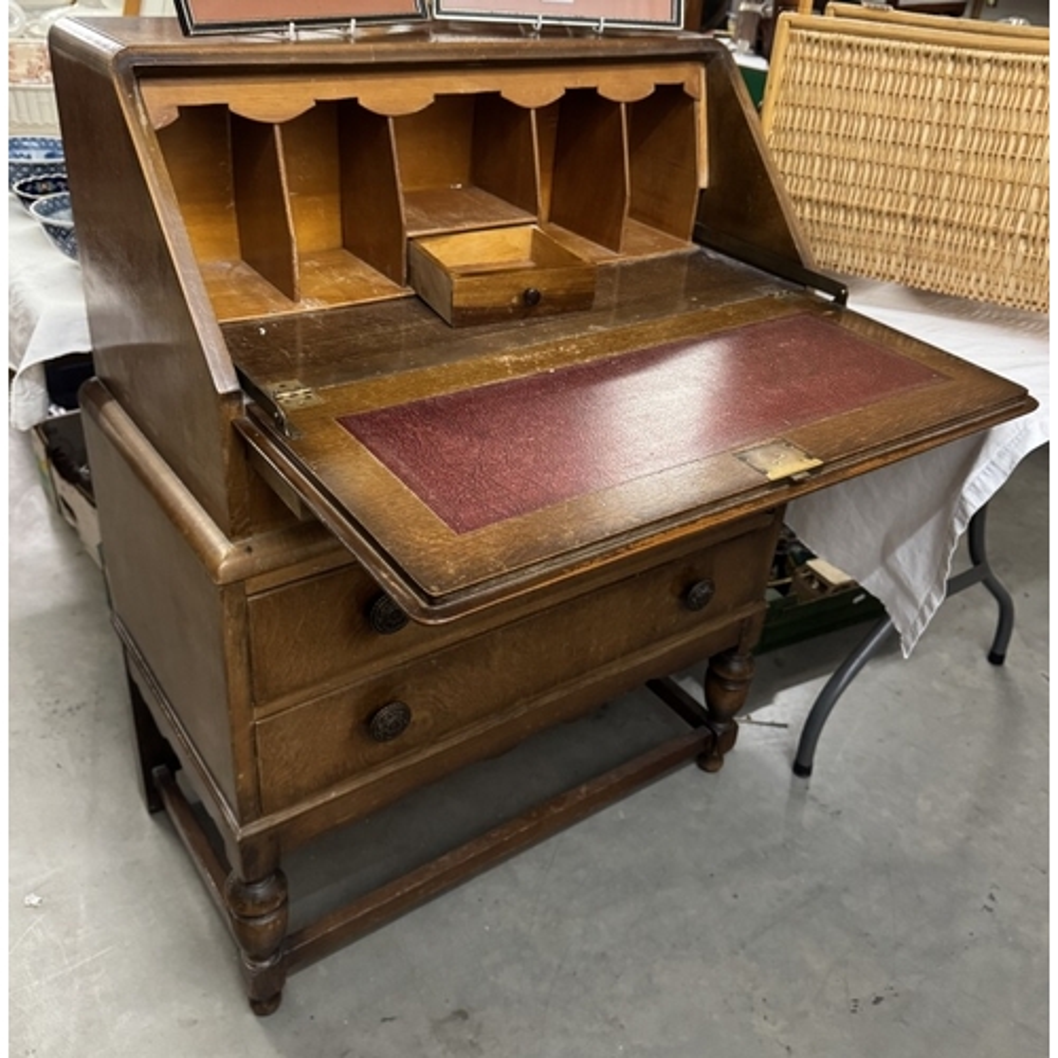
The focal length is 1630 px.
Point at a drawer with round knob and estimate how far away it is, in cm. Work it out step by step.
Pixel: (384, 635)
Edge pixels: (252, 648), (769, 559)
Apparent span = sqrt((769 - 252)^2 + (648 - 559)^2) = 525 px
Actual span ≈ 54.4 cm
Depth = focal length * actual span / apparent span = 1630 * 54.4 / 525 = 168.9 cm
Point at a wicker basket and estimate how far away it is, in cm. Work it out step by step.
Pixel: (917, 151)
Edge pixels: (779, 24), (1048, 276)
Apparent span = sqrt((1048 - 779)^2 + (276 - 24)^2) = 369 px
Actual span ≈ 45.9 cm
Depth = focal length * actual span / apparent span = 1630 * 45.9 / 369 = 202.8 cm
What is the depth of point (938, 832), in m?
2.328
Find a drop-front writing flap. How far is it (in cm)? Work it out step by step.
Pixel: (610, 443)
Edge pixels: (305, 500), (1023, 392)
Apparent span = sqrt((1023 - 305)^2 + (500 - 392)^2) = 726 px
Actual span ≈ 70.7 cm
Depth = focal length * actual span / apparent span = 1630 * 70.7 / 726 = 158.7 cm
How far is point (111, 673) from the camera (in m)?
2.492
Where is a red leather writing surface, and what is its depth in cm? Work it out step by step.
Pixel: (627, 417)
Edge pixels: (390, 468), (932, 371)
Apparent span = sqrt((932 - 390)^2 + (468 - 371)^2) = 551 px
Actual span ≈ 55.0 cm
Depth = focal length * actual span / apparent span = 1630 * 55.0 / 551 = 162.7 cm
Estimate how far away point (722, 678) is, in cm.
222.3
